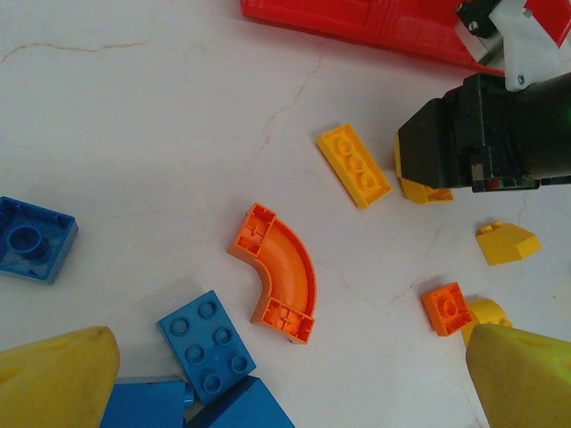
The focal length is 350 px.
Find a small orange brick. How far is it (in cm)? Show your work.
Pixel: (444, 303)
Endpoints: (438, 289), (456, 330)
Span in the image = sqrt((456 - 438)**2 + (330 - 289)**2) = 45 px
Physical span ~ 3.2 cm
Depth = focal length * physical span / span in the image = 350 * 3.2 / 45 = 24.9 cm
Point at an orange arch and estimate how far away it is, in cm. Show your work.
Pixel: (266, 244)
Endpoints: (253, 206), (298, 342)
Span in the image = sqrt((298 - 253)**2 + (342 - 206)**2) = 143 px
Physical span ~ 8.5 cm
Depth = focal length * physical span / span in the image = 350 * 8.5 / 143 = 20.8 cm
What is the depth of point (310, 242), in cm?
24.5
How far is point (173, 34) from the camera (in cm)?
25.3
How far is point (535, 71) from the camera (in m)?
0.209
